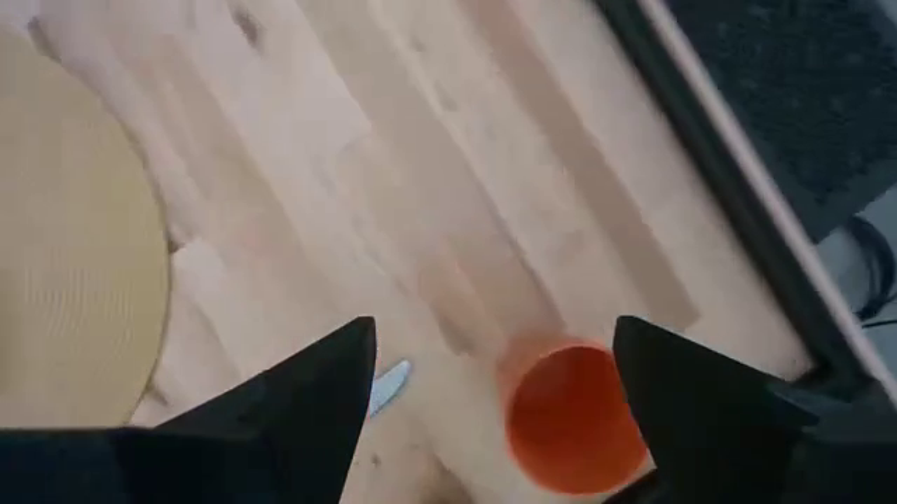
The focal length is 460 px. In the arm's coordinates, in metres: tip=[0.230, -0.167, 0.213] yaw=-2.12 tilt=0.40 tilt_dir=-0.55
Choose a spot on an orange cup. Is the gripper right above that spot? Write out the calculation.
Orange cup: at (573, 415)
Spot straight below the gripper: (467, 295)
Gap right in the image: about 0.062 m
Gap up in the image: about -0.069 m
Image right, in the arm's axes = (cos(yaw), sin(yaw)) = (cos(-2.12), sin(-2.12)) = (-0.522, -0.853)
Image up, in the arm's axes = (-sin(yaw), cos(yaw)) = (0.853, -0.522)
Move = gap right * image right + gap up * image up = 0.062 * (-0.522, -0.853) + (-0.069) * (0.853, -0.522) = (-0.091, -0.017) m
New position = tip + move = (0.230, -0.167) + (-0.091, -0.017) = (0.139, -0.184) m
Distance to move = sqrt((-0.091)^2 + (-0.017)^2) = 0.093 m
Lined up (within 0.02 m)? 0.093 >= 0.02, so no
